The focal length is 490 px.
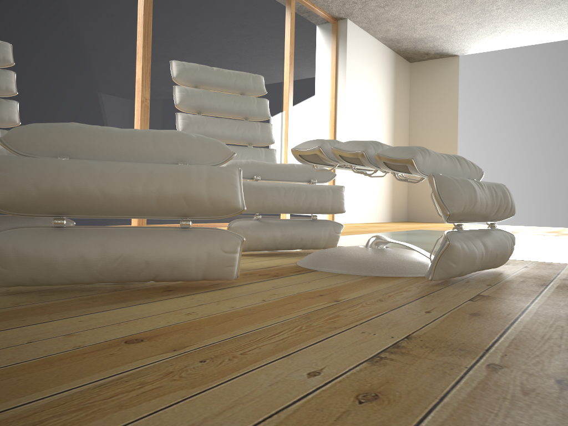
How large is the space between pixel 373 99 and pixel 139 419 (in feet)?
20.8

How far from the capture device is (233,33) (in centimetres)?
440

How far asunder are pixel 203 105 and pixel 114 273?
163 cm

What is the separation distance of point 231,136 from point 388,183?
465cm

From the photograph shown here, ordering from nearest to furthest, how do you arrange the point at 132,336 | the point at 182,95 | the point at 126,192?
the point at 132,336
the point at 126,192
the point at 182,95

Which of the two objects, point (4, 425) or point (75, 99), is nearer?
point (4, 425)

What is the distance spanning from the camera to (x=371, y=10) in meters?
5.62

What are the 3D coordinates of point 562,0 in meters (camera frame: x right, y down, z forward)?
(2.95, -2.10, 5.21)

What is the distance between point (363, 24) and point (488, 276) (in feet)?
16.7

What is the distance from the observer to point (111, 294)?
1.09 m

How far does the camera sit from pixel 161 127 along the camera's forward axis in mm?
3724

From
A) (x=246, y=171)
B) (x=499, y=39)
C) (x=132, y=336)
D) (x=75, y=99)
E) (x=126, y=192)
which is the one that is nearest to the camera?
(x=132, y=336)

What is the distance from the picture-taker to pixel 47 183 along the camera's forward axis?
3.45 feet

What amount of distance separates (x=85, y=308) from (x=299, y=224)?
124cm

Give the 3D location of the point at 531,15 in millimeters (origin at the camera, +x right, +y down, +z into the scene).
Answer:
(2837, -2095, 5645)

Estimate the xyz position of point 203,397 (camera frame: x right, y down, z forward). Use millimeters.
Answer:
(-86, 212, 524)

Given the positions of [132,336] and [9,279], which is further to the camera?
[9,279]

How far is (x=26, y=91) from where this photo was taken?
2880 mm

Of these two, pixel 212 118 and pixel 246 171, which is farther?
pixel 212 118

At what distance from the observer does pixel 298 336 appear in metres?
0.77

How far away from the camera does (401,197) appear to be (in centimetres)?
738

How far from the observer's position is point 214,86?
8.92 ft

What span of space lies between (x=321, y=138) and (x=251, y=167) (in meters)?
3.75
